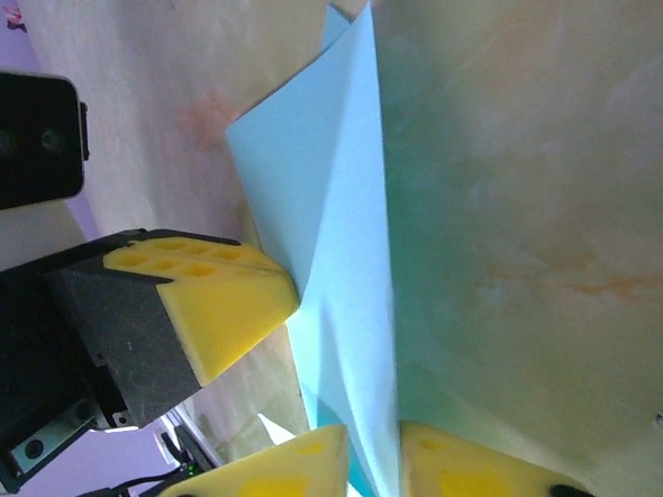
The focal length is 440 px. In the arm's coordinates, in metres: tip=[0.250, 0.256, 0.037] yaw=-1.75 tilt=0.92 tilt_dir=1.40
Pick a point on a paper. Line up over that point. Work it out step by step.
Paper: at (306, 146)
Where the gripper would land: (452, 391)
Gap right in the image ~ -0.052 m
Gap up in the image ~ 0.053 m
Image right, in the arm's axes = (cos(yaw), sin(yaw)) = (cos(-1.75), sin(-1.75)) = (-0.178, -0.984)
Image up, in the arm's axes = (-sin(yaw), cos(yaw)) = (0.984, -0.178)
Move = gap right * image right + gap up * image up = -0.052 * (-0.178, -0.984) + 0.053 * (0.984, -0.178) = (0.061, 0.042) m
New position = tip + move = (0.250, 0.256) + (0.061, 0.042) = (0.311, 0.298) m
Distance to move = sqrt(0.061**2 + 0.042**2) = 0.074 m
Lined up to begin with (within 0.02 m)? 0.074 >= 0.02, so no
